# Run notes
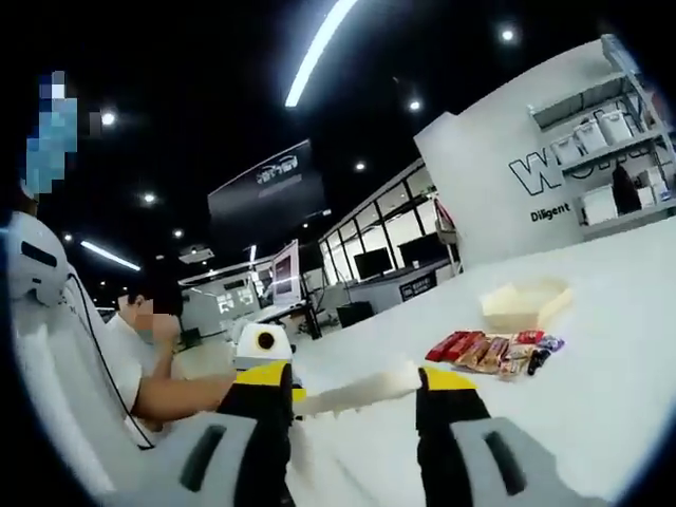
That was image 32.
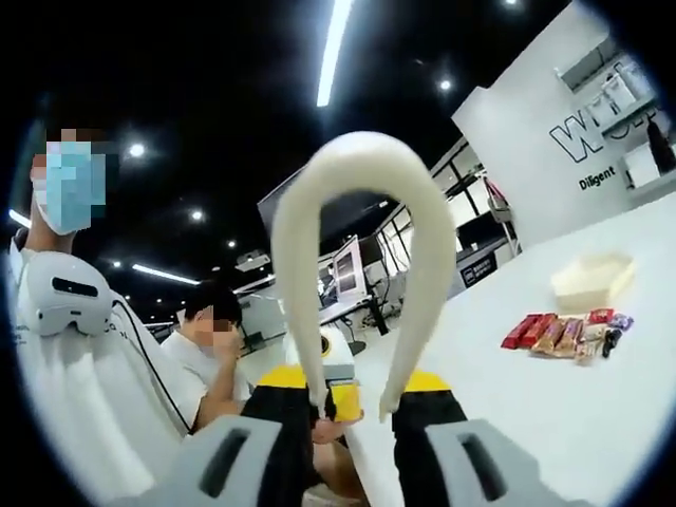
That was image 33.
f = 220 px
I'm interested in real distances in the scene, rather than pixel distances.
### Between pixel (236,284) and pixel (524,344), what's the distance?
5.97m.

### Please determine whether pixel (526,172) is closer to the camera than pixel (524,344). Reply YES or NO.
NO.

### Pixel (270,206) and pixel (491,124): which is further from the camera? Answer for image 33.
Pixel (491,124).

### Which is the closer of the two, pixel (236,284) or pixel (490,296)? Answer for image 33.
Pixel (490,296).

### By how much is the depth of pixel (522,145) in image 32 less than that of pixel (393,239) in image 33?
3.57m.

